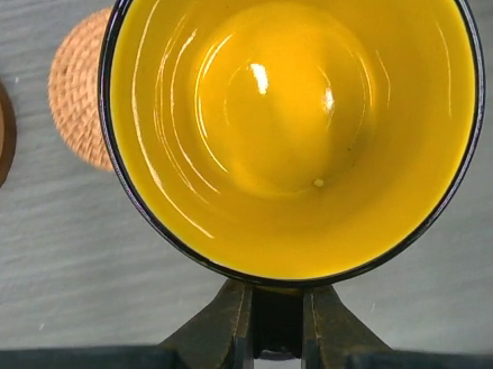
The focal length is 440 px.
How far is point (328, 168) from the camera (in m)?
0.14
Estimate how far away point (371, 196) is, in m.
0.12
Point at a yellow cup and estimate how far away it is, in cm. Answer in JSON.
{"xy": [292, 101], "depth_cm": 13.5}
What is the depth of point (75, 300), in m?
0.27
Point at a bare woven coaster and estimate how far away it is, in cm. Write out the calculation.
Pixel: (74, 67)
Endpoints: (79, 24), (80, 156)
Apparent size = √((80 − 79)² + (156 − 24)²) = 132 px
Real size ≈ 8.0 cm
Distance from the camera = focal length × real size ÷ apparent size = 440 × 8.0 ÷ 132 = 26.7 cm
